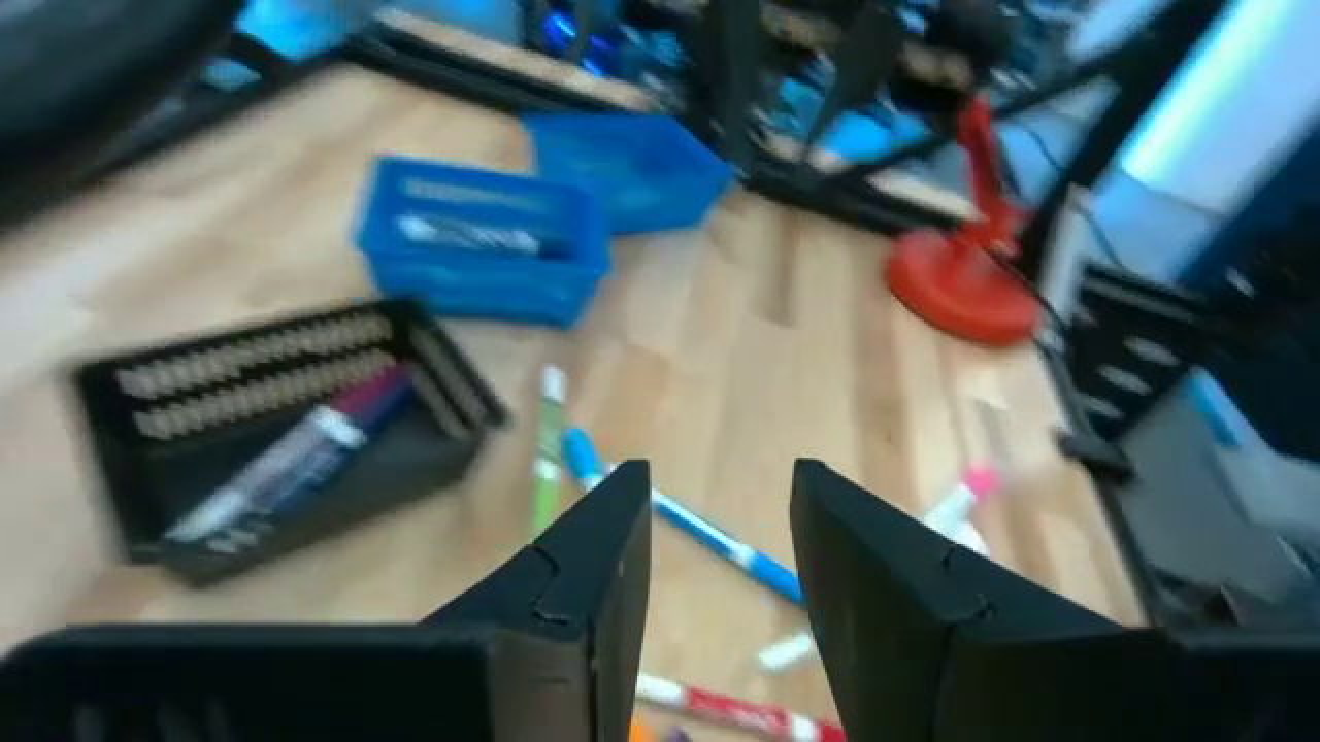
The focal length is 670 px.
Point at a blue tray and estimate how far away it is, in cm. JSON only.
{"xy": [475, 281], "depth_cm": 41.2}
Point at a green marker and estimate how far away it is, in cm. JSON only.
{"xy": [551, 378], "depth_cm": 41.1}
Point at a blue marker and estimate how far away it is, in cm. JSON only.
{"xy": [749, 559], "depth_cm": 34.8}
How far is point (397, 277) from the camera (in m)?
0.402
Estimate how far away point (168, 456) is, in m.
0.315
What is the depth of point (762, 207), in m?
0.676
